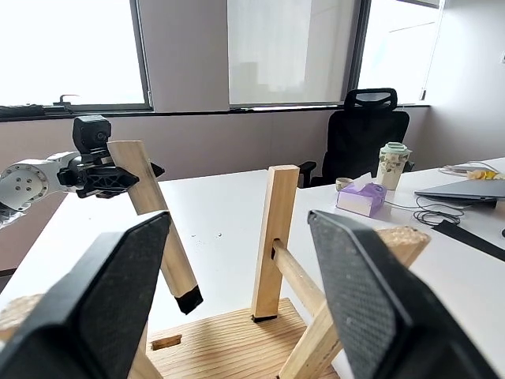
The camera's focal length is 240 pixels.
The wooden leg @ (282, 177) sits 10.6 inches from the camera.
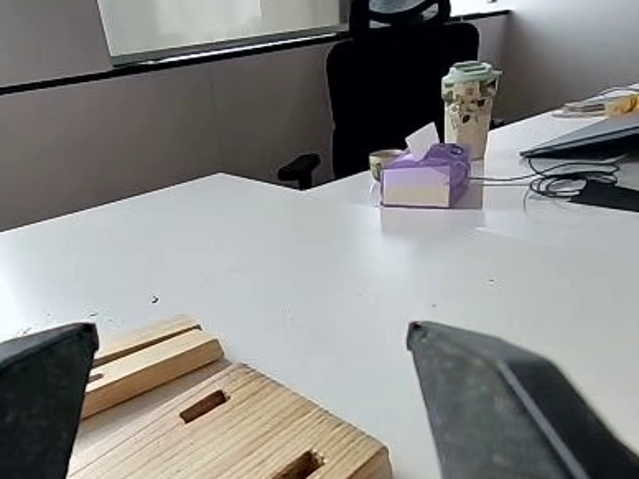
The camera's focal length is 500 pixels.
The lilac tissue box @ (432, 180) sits 26.7 inches from the camera.
